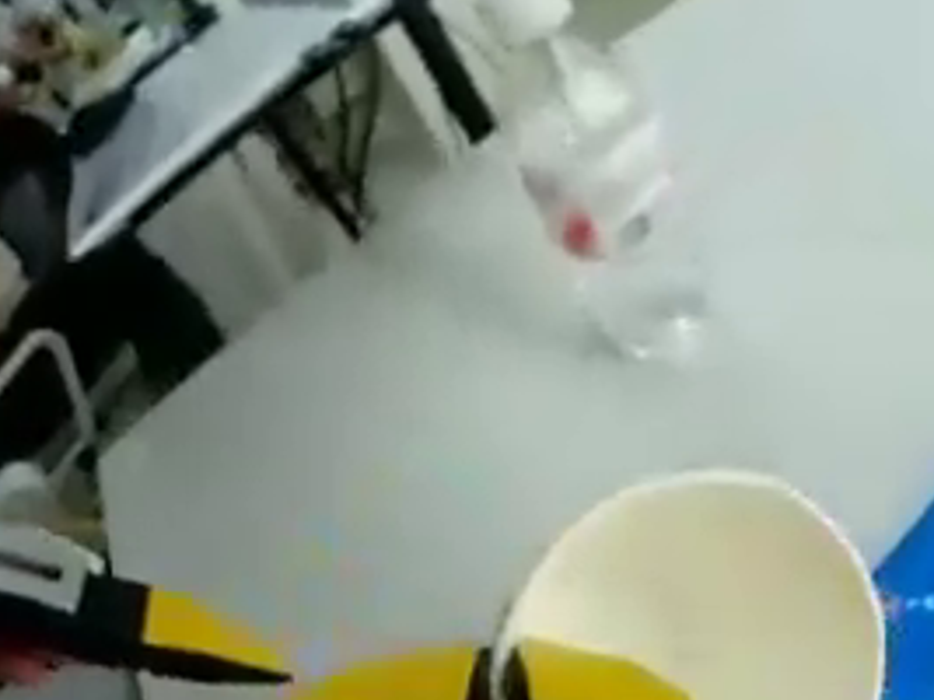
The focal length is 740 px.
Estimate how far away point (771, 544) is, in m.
0.120
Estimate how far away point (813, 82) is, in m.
0.437
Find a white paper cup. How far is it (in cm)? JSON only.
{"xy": [711, 579], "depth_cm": 11.6}
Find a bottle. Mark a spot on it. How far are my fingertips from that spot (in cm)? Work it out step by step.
Where the fingertips would meet: pixel (540, 589), depth ≈ 12.8 cm
Bottle: pixel (578, 124), depth ≈ 25.8 cm
Ahead = object depth − fingertip depth = 25.8 − 12.8 = 13.0 cm
Right of the fingertips ≈ 2.4 cm
Down from the fingertips ≈ -11.3 cm
Straight-line distance = √(ahead² + right² + down²) = √(13.0² + 2.4² + (-11.3)²) = 17.4 cm
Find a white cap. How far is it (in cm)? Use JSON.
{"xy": [526, 8], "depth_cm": 24.1}
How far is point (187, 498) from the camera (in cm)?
40.2
